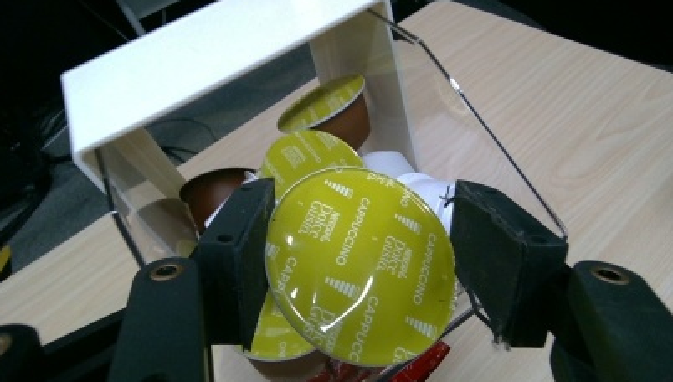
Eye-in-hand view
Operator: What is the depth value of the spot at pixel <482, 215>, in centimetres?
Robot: 8.7
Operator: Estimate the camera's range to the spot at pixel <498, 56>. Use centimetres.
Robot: 50.2
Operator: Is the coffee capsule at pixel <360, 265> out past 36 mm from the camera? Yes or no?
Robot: yes
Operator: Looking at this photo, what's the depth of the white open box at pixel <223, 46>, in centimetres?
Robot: 15.2
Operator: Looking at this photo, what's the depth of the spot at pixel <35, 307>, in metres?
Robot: 0.393
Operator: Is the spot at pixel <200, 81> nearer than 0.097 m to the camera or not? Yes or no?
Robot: no
